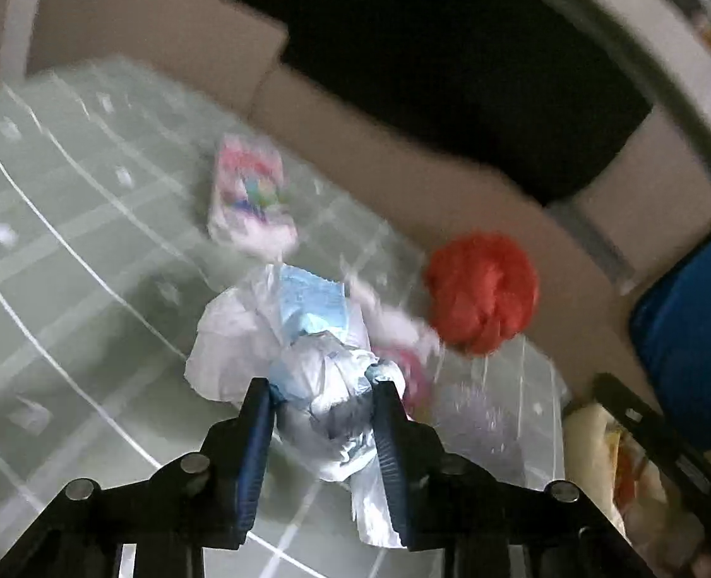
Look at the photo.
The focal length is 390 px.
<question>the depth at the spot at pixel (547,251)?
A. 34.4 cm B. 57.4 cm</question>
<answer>A</answer>
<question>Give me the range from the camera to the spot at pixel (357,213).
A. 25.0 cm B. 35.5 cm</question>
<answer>B</answer>
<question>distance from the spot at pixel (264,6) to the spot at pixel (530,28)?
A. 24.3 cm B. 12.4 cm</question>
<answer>A</answer>
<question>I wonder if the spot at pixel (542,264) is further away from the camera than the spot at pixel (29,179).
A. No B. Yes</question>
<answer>B</answer>
